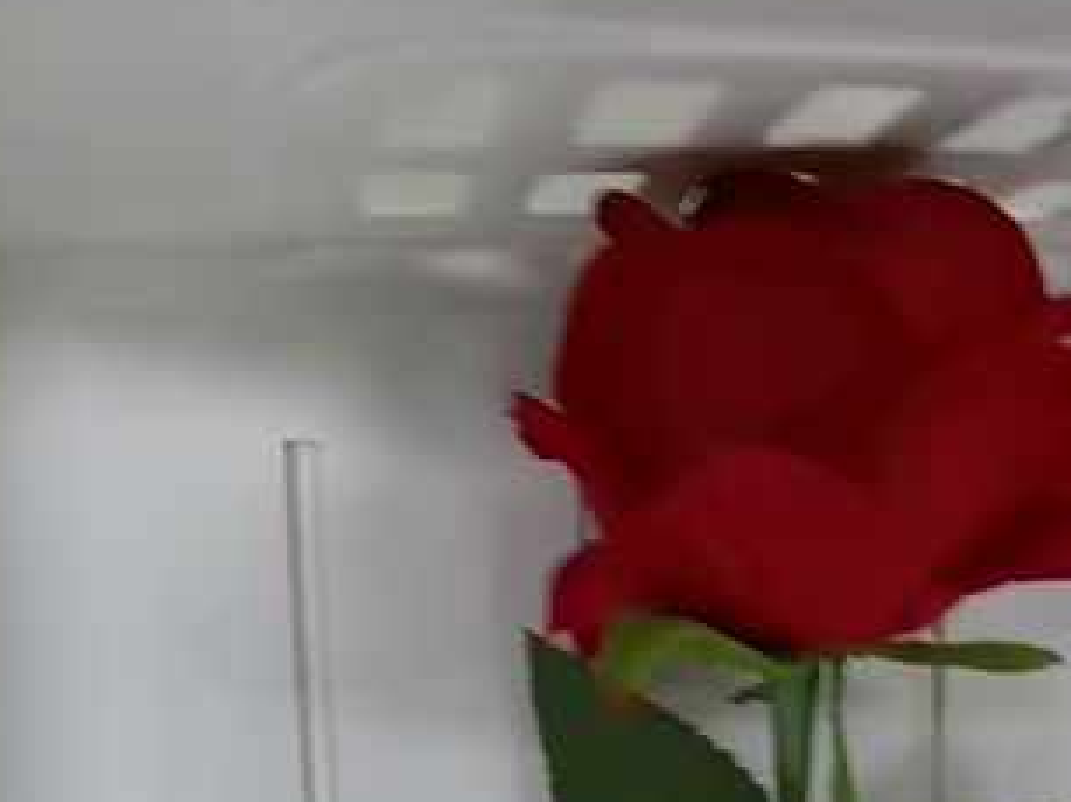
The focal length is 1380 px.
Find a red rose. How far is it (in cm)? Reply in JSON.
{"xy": [782, 408], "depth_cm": 16.7}
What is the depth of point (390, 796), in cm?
22.5
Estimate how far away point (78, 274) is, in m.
0.207
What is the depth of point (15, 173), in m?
0.173
